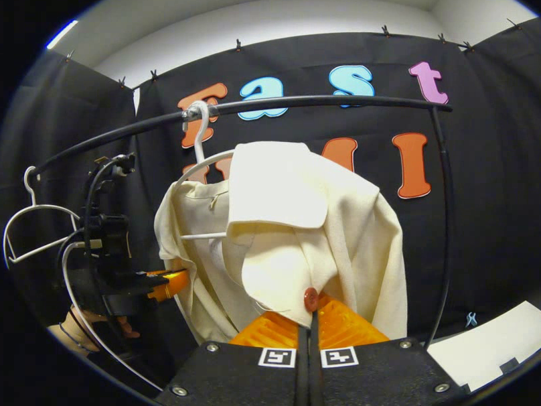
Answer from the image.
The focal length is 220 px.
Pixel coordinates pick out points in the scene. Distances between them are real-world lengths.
Going straight from the spot at (152, 164) to the spot at (381, 160) covers 48.7 inches.
The segment joining the spot at (294, 124) and the spot at (141, 167) has a length of 36.2 inches.
The camera sees the spot at (381, 160) at a depth of 33.2 inches.
In the real scene, the spot at (167, 213) and the spot at (432, 210) are separated by 42.0 inches, point to point.
Relative to the camera, the spot at (294, 124) sits at a depth of 35.8 inches.
